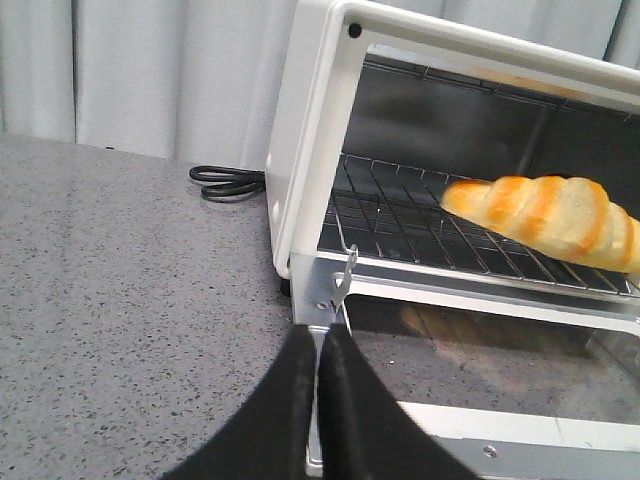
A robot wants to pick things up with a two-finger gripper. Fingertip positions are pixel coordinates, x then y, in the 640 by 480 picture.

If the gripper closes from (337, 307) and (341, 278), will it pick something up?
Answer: No

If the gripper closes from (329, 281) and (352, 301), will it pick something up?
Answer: No

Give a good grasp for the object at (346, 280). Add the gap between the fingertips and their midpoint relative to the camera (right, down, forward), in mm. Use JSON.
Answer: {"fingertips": [[324, 291], [356, 291]], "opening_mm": 21, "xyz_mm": [12, 42, 288]}

